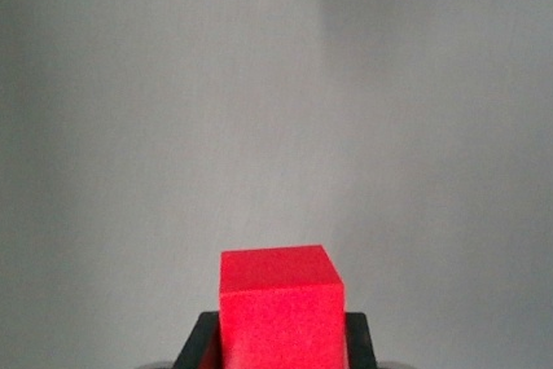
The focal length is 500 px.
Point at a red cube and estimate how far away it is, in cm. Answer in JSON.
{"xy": [282, 293], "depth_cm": 14.3}
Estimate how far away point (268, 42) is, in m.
0.28
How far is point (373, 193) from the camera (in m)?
0.30
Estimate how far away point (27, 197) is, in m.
0.31
